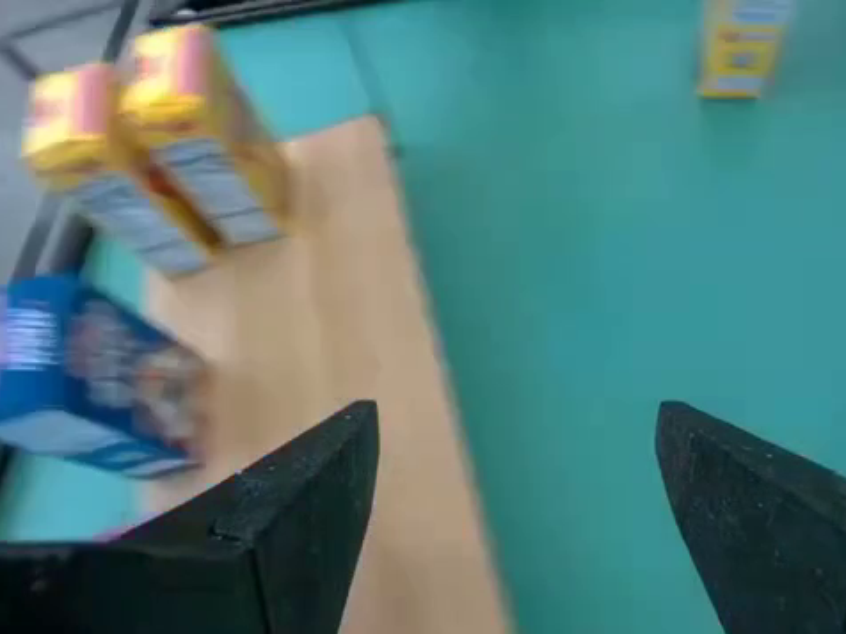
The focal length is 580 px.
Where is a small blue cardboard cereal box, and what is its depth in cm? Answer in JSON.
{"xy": [80, 389], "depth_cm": 25.4}
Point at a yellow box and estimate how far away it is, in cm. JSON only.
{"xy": [84, 158], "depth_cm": 30.7}
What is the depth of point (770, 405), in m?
0.34
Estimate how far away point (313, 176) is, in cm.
42.7
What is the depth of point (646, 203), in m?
0.42
